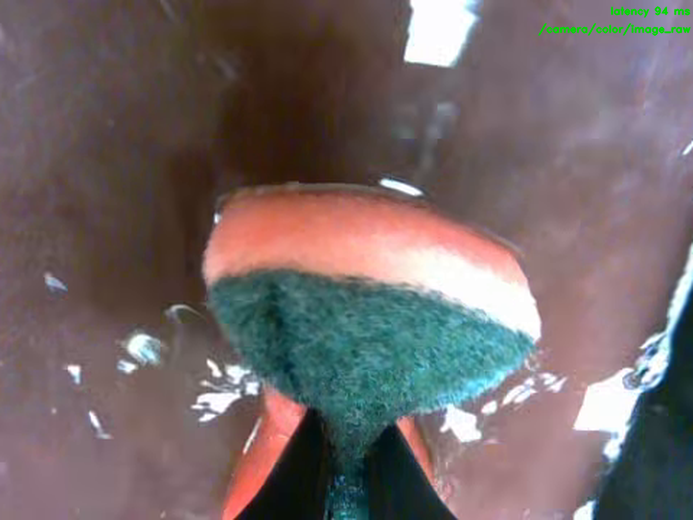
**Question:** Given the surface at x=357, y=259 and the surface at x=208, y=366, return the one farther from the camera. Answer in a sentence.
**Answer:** The surface at x=208, y=366 is further.

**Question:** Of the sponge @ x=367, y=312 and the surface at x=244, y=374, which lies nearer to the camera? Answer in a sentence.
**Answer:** That's the sponge @ x=367, y=312.

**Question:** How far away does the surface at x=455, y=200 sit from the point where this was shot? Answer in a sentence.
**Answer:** I'd say 3.4 inches.

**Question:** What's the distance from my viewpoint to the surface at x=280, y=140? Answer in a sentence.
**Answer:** It's about 3.2 inches away.

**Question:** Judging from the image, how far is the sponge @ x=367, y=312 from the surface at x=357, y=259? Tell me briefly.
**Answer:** About 0.3 inches apart.

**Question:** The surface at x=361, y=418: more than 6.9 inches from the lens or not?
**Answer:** no

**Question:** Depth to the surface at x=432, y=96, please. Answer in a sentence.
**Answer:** I'd estimate 3.1 inches.

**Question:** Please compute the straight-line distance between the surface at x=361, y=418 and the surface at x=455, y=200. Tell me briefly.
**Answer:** roughly 1.6 inches

